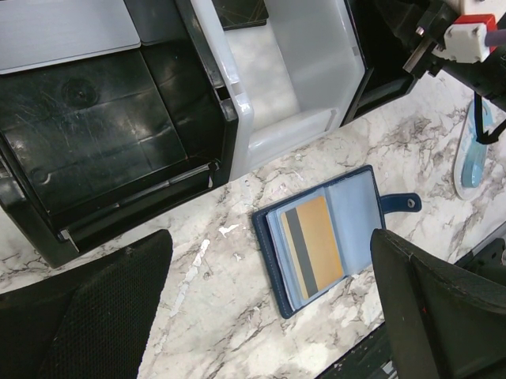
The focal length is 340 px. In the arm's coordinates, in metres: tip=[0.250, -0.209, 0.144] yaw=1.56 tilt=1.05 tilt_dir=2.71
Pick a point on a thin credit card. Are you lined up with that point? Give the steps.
Thin credit card: pixel (306, 220)
Where the gripper would land if it went straight down: (173, 223)
Offset right in the image ≈ 0.119 m
Offset up in the image ≈ -0.001 m
Image right, in the arm's axes = (cos(yaw), sin(yaw)) = (cos(1.56), sin(1.56)) = (0.011, 1.000)
Image up, in the arm's axes = (-sin(yaw), cos(yaw)) = (-1.000, 0.011)
Move = offset right × image right + offset up × image up = 0.119 × (0.011, 1.000) + (-0.001) × (-1.000, 0.011) = (0.002, 0.119) m
New position = tip + move = (0.250, -0.209) + (0.002, 0.119) = (0.252, -0.090) m
Distance to move = √(0.002² + 0.119²) = 0.119 m
Lined up (within 0.02 m)? 0.119 ≥ 0.02, so no
